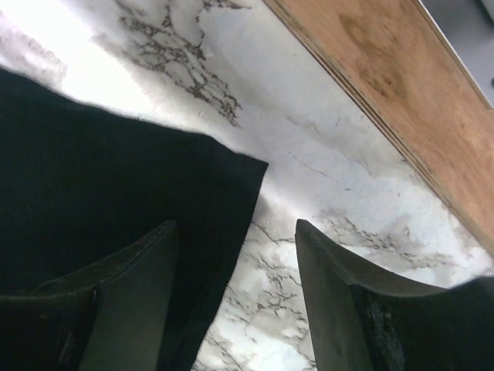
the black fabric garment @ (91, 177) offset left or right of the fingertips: 6.5 cm left.
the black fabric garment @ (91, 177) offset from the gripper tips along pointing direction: 1.1 cm.
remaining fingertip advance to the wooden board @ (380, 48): 8.2 cm.
